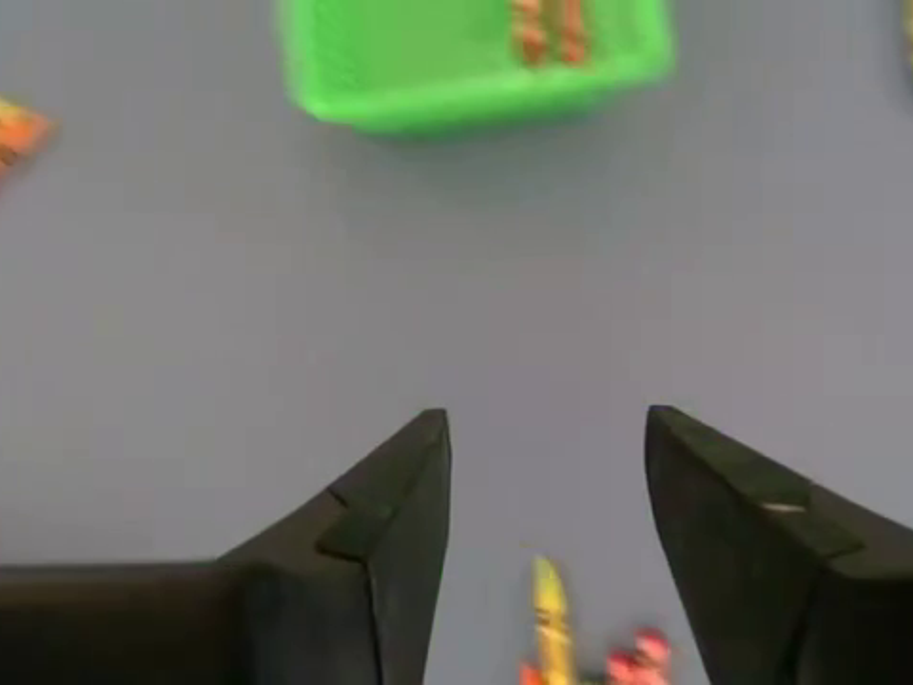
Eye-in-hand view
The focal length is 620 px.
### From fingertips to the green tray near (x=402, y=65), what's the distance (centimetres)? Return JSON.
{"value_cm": 18.3}

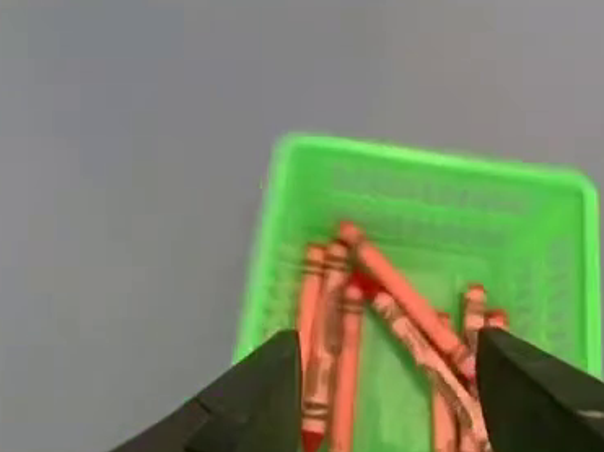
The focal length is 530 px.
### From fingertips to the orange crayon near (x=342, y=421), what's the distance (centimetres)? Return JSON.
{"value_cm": 9.7}

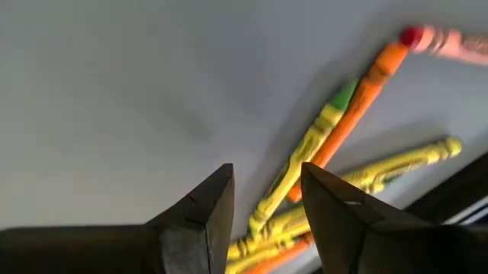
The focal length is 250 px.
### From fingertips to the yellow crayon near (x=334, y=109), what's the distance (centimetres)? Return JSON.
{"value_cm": 4.1}

